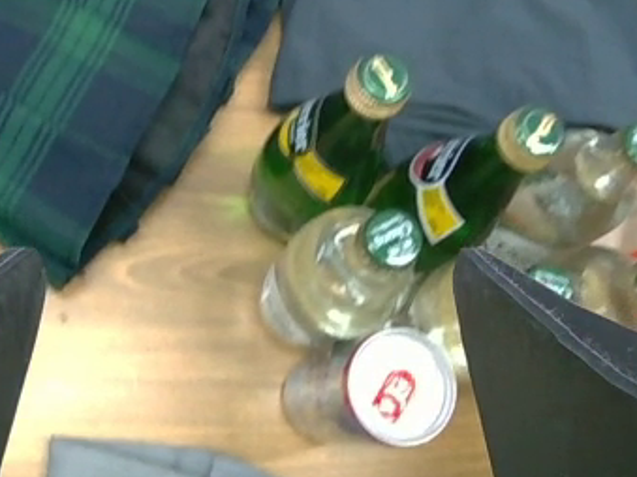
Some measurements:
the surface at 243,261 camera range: 47.6 centimeters
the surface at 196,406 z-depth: 44.6 centimeters
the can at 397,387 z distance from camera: 34.3 centimeters
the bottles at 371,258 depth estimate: 32.0 centimeters
